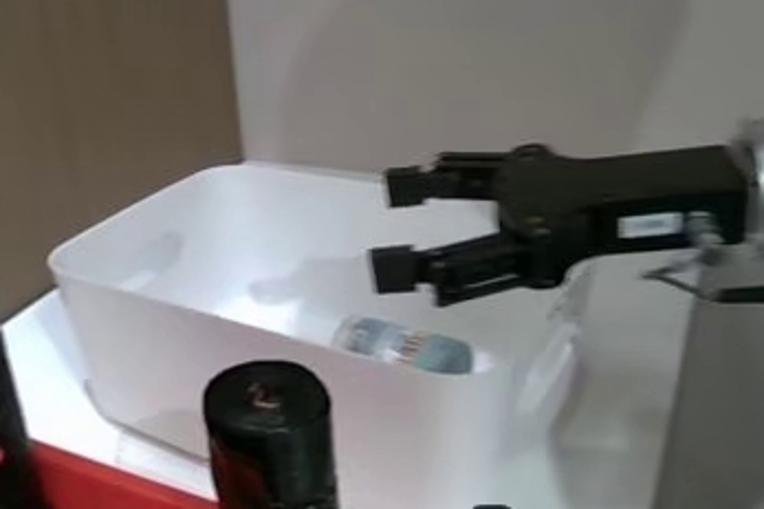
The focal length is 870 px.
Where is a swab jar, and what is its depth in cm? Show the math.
Position in the image: (406, 342)
Endpoints: (338, 329), (472, 363)
Size in pixels = √((472 - 338)² + (363 - 329)²) = 138 px
Actual size ≈ 10.1 cm
Depth = focal length × actual size / size in pixels = 870 × 10.1 / 138 = 63.7 cm
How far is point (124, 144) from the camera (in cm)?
81.6
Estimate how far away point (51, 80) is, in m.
0.718
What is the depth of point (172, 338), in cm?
47.9
